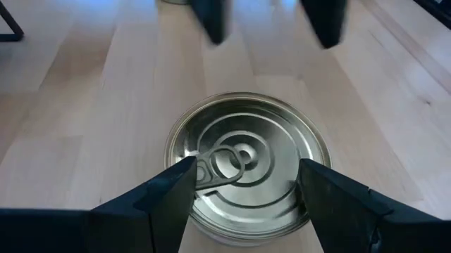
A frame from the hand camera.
Q: How far does the pull-tab lid near column 254, row 140 lie from the point of view of this shot? A rough figure will do.
A: approximately 124 mm
Q: what's the in-plane offset to the pull-tab lid near column 254, row 140 from the tool tip's line
A rough figure will do.
A: 5 mm to the right, then 7 mm up
